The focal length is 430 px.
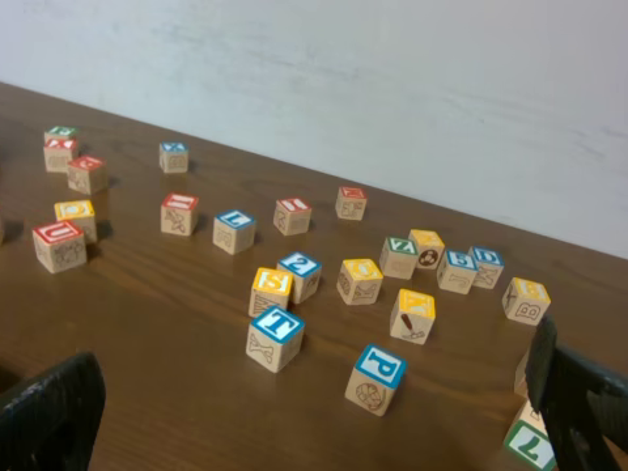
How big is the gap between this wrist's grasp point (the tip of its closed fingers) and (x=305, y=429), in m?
0.200

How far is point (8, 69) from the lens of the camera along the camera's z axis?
0.713m

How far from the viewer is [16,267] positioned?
0.350 meters

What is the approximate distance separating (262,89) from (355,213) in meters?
0.238

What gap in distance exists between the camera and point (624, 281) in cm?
52.2

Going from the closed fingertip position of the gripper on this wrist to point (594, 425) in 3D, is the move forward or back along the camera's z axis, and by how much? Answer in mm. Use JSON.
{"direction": "back", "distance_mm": 21}

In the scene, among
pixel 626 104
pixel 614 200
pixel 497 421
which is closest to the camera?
pixel 497 421

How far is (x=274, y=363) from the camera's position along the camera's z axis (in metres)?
0.303

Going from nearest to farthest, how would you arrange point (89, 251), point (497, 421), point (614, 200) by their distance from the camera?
point (497, 421)
point (89, 251)
point (614, 200)

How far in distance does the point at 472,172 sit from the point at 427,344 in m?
0.310

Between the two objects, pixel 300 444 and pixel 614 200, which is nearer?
pixel 300 444

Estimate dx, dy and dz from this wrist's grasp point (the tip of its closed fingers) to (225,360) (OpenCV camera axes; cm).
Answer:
(-6.4, 5.6, 21.3)

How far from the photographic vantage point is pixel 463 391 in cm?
32.6

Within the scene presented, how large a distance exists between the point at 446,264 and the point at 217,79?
1.391 ft

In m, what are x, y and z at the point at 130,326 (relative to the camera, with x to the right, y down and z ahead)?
(-0.138, 0.069, 0.318)

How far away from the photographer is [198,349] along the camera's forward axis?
312 millimetres

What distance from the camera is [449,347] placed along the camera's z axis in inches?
14.40

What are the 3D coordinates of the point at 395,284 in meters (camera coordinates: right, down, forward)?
(0.082, 0.049, 0.427)

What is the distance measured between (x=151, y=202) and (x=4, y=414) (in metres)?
0.438

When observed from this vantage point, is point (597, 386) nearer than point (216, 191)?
Yes

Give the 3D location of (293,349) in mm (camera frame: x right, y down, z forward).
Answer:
(-15, 84, 312)

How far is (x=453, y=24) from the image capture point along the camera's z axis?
1.669 feet

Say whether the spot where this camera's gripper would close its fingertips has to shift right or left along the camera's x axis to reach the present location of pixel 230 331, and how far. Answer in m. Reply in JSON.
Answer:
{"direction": "left", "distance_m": 0.065}

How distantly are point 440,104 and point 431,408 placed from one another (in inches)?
15.52

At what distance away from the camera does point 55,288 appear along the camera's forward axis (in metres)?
0.337

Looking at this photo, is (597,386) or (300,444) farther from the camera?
(300,444)

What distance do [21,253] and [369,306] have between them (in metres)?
0.311
